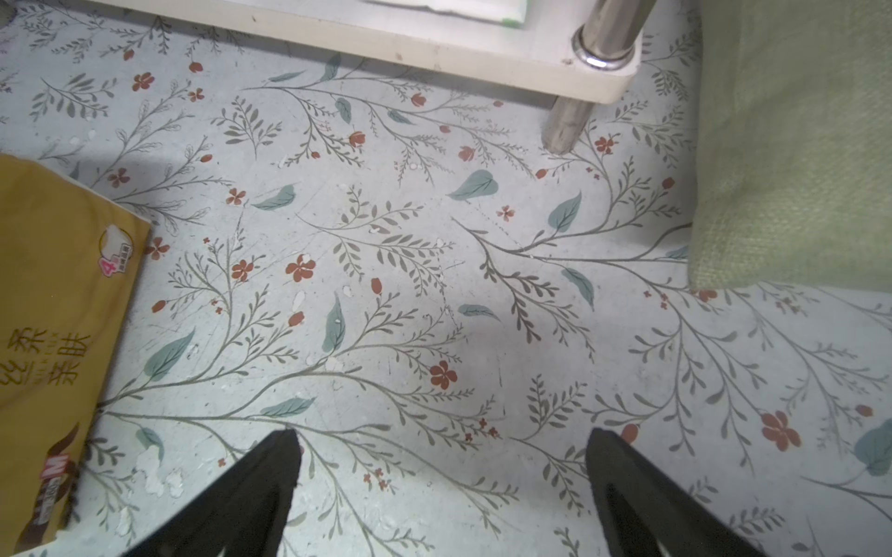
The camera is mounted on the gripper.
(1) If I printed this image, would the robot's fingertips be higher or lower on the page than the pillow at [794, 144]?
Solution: Lower
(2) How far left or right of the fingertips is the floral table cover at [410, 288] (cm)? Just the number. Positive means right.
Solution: -2.0
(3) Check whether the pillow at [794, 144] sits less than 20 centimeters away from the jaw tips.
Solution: Yes
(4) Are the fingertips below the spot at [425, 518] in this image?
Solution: No
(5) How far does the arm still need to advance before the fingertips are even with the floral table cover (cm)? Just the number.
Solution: 10.4
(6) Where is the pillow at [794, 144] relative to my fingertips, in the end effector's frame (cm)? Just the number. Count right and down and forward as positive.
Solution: 13.2, -7.6, 6.4
